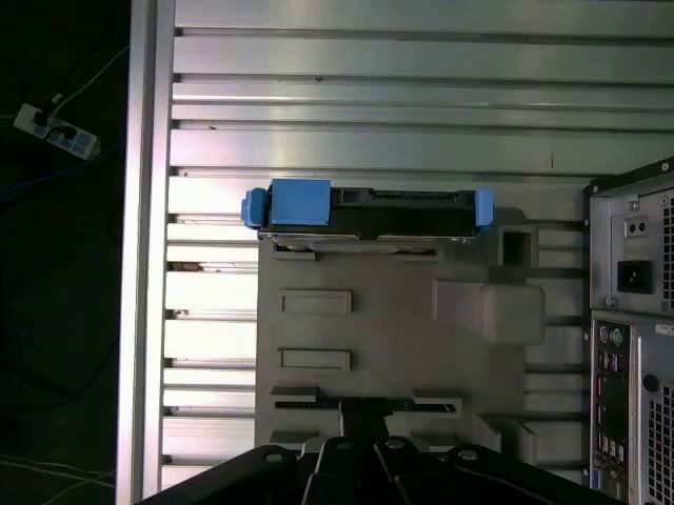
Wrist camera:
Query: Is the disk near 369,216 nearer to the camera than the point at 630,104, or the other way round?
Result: the disk near 369,216
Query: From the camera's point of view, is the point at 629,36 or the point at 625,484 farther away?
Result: the point at 629,36
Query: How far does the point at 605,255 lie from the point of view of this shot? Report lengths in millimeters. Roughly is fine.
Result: about 333 mm
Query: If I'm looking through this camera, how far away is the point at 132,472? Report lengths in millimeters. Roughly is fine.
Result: about 339 mm
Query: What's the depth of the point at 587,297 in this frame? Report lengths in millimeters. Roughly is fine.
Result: about 345 mm
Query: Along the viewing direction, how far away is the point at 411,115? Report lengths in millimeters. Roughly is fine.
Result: about 350 mm
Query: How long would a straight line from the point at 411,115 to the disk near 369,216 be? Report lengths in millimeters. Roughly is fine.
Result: about 194 mm
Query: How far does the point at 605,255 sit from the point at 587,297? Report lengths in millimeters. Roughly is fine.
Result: about 38 mm
